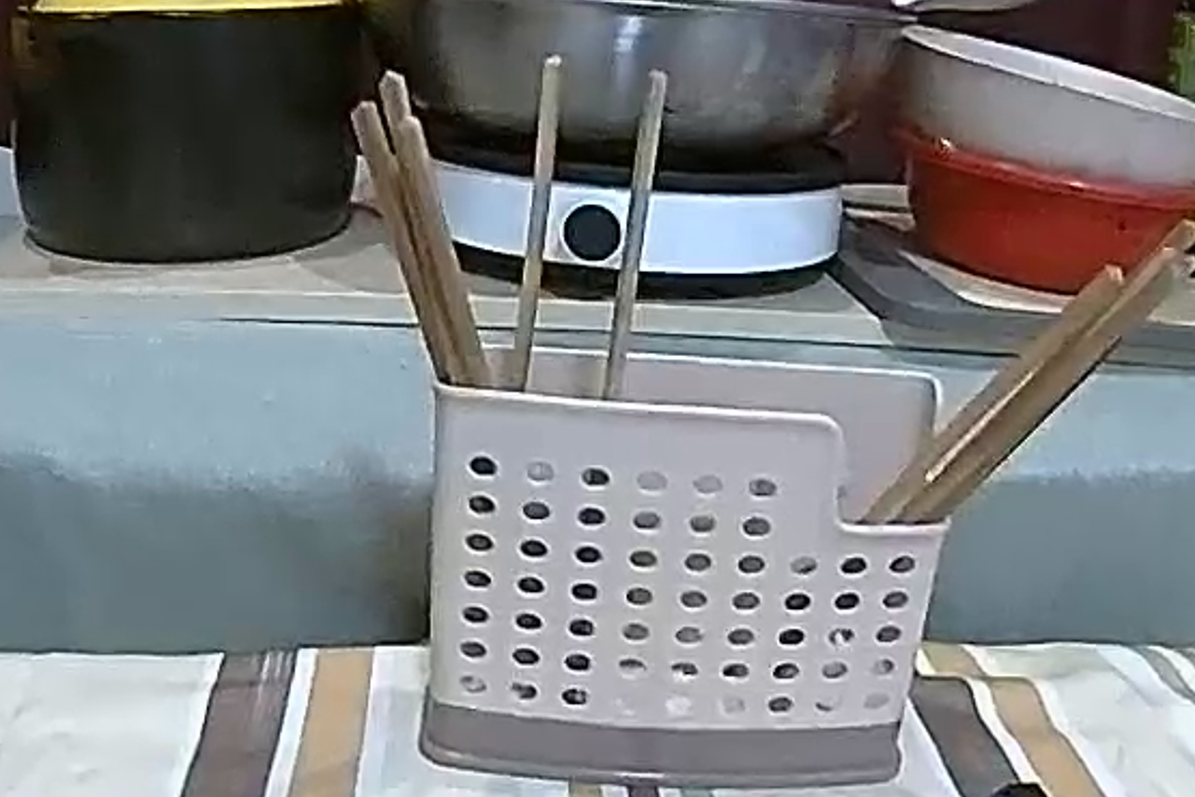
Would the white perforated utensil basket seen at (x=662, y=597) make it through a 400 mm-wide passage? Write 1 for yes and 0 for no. 1
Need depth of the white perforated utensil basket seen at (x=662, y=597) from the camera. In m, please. Close to 0.462 m.
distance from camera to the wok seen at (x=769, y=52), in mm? About 627 mm.
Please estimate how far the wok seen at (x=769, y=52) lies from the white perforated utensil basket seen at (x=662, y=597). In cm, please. I get 31.2 cm.
